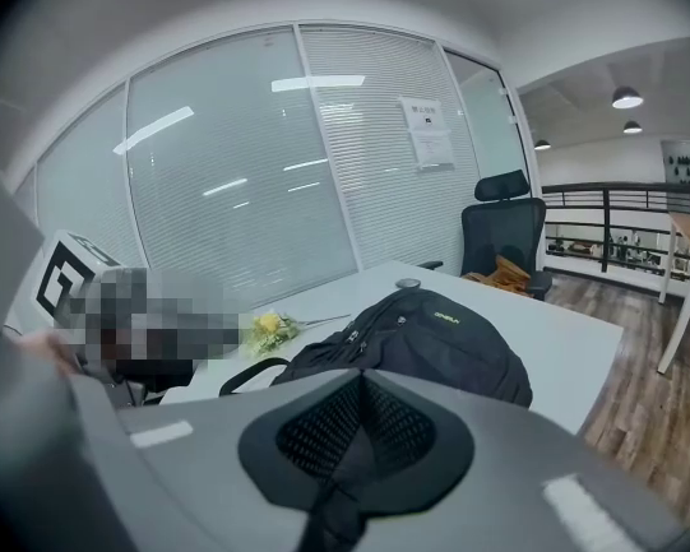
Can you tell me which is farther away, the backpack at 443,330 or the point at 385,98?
point at 385,98
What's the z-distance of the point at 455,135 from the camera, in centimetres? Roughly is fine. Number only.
105
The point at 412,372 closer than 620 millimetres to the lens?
yes
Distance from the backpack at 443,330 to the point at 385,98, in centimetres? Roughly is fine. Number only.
133
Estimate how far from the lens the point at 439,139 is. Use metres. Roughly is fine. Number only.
1.03
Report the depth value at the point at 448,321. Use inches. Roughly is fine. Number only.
11
